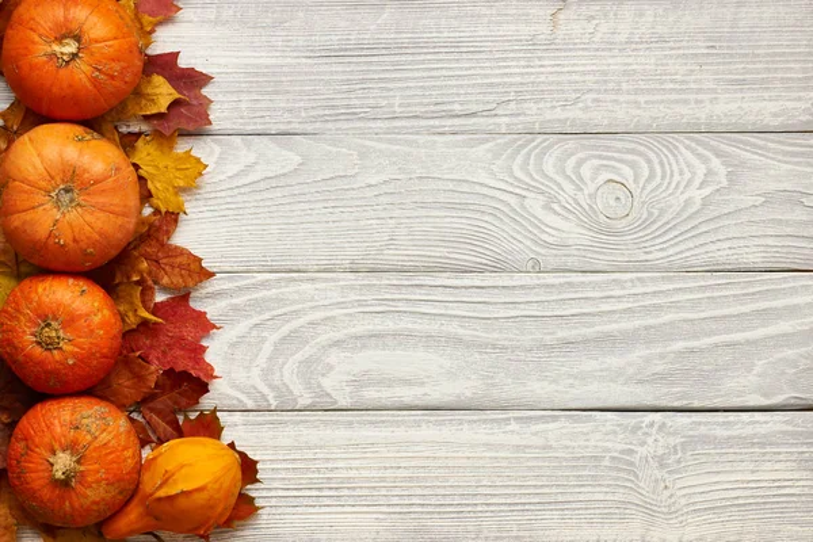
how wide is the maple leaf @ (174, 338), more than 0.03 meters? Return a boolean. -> true
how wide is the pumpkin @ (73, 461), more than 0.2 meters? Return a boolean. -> false
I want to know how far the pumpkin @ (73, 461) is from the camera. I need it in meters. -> 1.235 meters
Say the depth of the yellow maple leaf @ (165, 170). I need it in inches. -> 52.3 inches
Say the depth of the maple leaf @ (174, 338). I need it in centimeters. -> 132.6 centimeters
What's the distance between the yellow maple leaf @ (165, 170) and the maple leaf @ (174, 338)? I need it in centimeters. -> 16.7 centimeters
